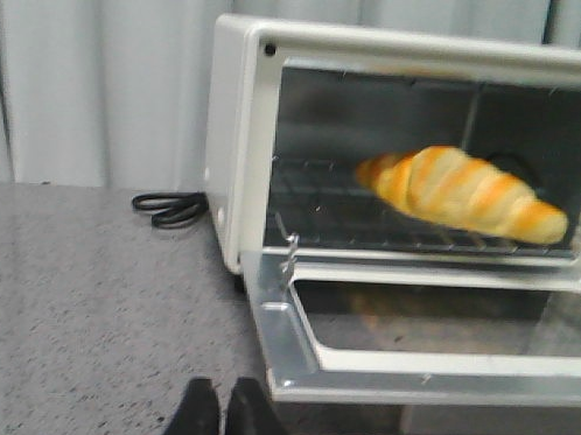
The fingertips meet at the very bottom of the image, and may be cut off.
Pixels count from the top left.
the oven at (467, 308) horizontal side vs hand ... right
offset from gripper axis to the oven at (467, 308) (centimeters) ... 19.6 right, then 12.7 down
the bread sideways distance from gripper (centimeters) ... 15.6 right
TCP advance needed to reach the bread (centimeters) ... 30.1
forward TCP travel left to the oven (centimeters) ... 31.5
